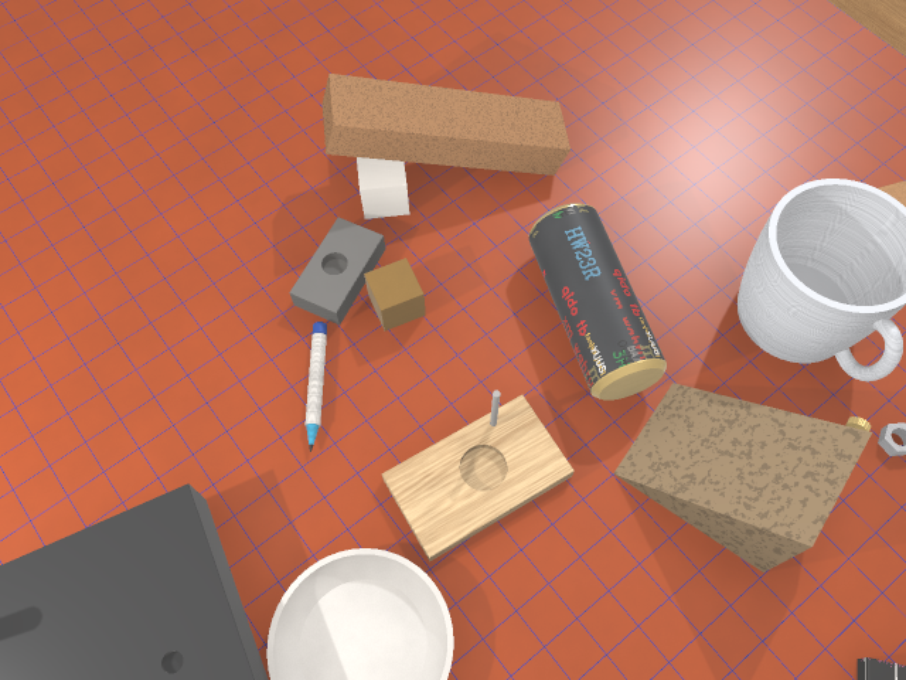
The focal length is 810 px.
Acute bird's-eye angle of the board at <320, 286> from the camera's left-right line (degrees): 64
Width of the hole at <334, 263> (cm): 1.9
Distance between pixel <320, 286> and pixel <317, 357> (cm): 5.2
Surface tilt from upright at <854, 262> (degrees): 7
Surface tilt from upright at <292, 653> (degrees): 49
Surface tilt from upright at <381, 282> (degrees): 90
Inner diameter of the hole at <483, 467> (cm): 3.1
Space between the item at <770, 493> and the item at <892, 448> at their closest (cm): 4.8
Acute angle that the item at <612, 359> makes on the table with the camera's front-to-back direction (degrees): 16
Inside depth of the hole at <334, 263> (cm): 0.9
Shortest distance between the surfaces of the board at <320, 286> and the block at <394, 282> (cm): 0.7
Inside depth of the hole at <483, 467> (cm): 0.7
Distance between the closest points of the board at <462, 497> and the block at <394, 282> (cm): 9.2
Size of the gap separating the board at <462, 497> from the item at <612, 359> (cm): 3.8
